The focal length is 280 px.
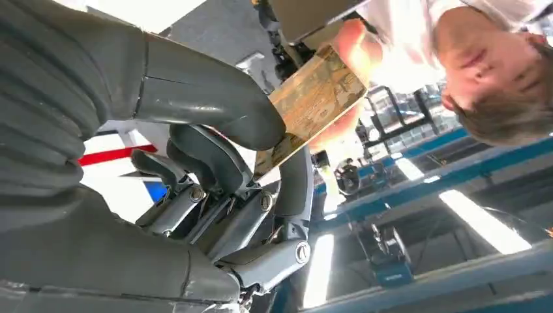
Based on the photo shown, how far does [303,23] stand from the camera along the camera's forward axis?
9.84 inches

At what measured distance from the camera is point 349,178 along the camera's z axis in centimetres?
223.4
